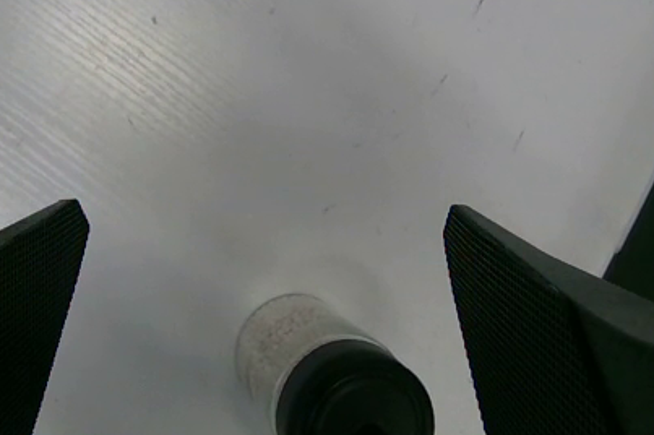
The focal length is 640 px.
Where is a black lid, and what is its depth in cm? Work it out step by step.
Position in the image: (356, 411)
Edge pixels: (276, 426), (432, 426)
Apparent size = 432 - 276 = 156 px
Actual size ≈ 6.3 cm
Distance from the camera = focal length · actual size / apparent size = 640 · 6.3 / 156 = 25.8 cm
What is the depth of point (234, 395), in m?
0.344
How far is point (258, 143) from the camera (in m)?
0.350
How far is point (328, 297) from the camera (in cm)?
35.9
